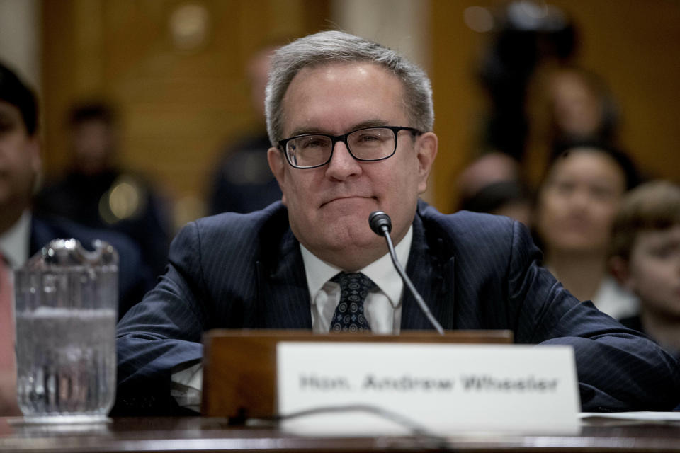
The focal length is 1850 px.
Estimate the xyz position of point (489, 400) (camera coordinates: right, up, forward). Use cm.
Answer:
(20, -23, 244)

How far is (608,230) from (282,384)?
15.2ft

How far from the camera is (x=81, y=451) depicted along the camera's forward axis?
6.62 feet

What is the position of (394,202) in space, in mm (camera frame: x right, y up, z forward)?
(113, 50, 3869)

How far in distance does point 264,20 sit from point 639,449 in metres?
9.46

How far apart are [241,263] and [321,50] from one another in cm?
50

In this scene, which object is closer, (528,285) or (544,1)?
(528,285)

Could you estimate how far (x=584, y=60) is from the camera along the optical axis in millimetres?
10961

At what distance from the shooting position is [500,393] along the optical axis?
2.46 m

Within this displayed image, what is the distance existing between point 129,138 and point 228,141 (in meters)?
0.61

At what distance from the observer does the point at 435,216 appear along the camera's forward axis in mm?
4289

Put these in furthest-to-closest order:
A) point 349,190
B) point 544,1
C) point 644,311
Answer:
point 544,1 > point 644,311 > point 349,190

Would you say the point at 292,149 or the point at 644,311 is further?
the point at 644,311

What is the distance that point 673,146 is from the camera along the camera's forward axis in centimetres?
1117

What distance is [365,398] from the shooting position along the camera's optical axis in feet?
7.86

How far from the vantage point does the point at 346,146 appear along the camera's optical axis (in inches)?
149

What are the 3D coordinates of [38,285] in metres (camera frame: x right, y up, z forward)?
(-0.44, -0.09, 2.72)

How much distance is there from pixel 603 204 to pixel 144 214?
2.68 metres

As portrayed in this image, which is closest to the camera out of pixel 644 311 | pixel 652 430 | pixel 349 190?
pixel 652 430

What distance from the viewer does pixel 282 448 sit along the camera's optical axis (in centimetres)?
204

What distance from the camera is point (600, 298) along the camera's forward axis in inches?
271

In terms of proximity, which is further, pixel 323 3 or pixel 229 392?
pixel 323 3

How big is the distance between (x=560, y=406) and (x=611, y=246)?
12.6ft
